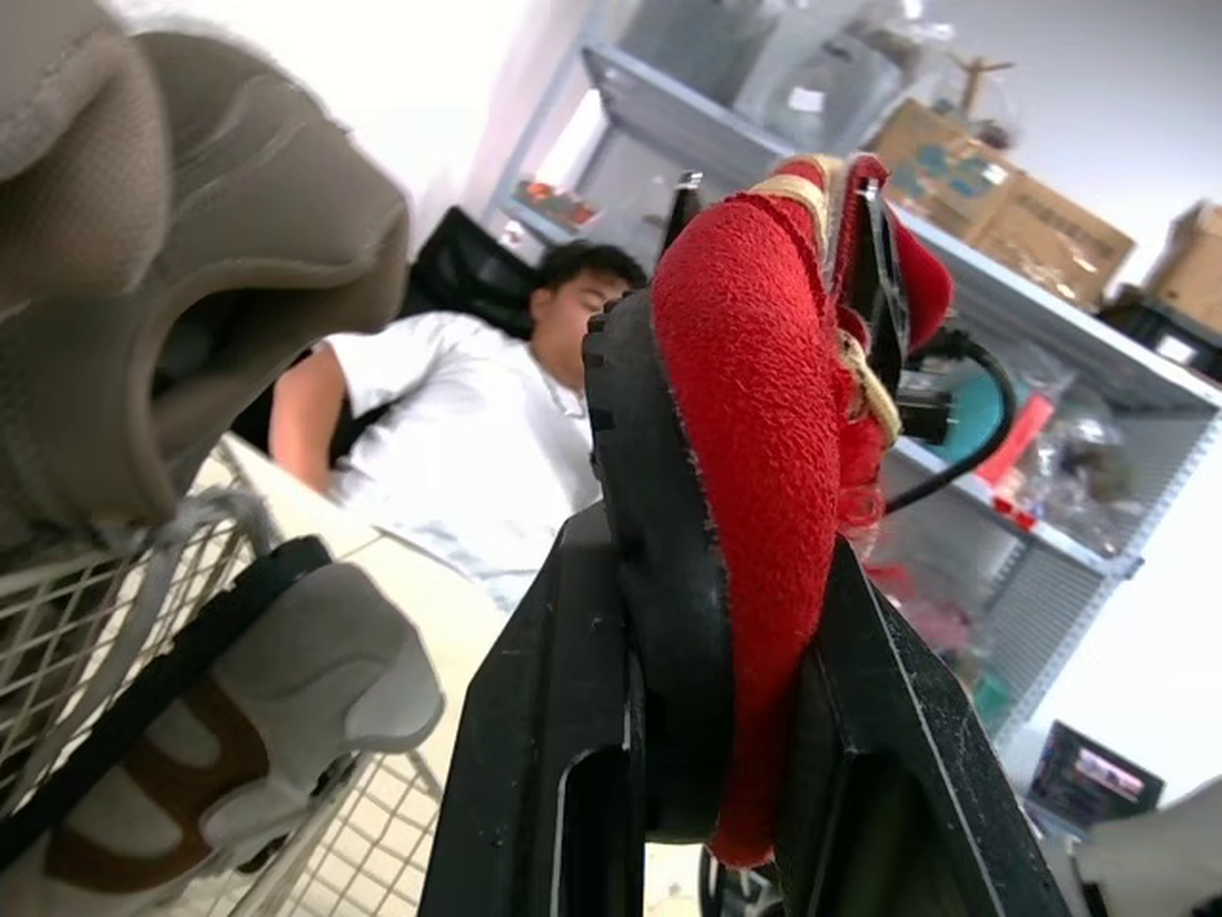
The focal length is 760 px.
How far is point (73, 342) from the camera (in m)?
0.135
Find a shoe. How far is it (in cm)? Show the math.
Position in the image: (329, 679)
Edge pixels: (142, 674), (261, 849)
Apparent size = √((261 − 142)² + (849 − 674)²) = 212 px
Real size ≈ 5.4 cm
Depth = focal length × real size ÷ apparent size = 760 × 5.4 ÷ 212 = 19.4 cm
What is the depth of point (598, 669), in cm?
6.0
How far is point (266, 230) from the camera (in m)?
0.144
